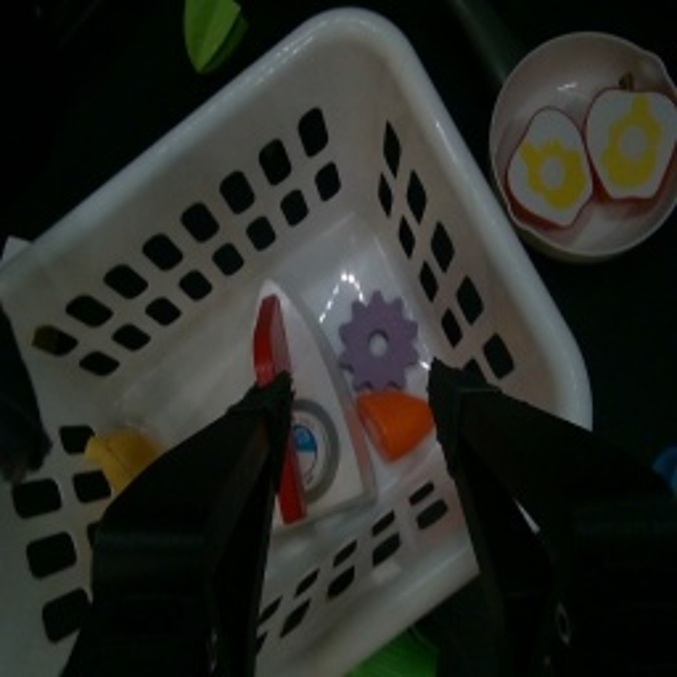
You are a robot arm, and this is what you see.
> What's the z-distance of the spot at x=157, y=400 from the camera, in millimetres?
320mm
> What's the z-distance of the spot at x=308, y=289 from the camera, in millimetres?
318mm
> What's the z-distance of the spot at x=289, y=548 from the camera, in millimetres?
287mm
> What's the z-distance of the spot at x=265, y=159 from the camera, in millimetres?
348mm
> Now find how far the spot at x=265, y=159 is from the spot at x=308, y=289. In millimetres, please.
97mm
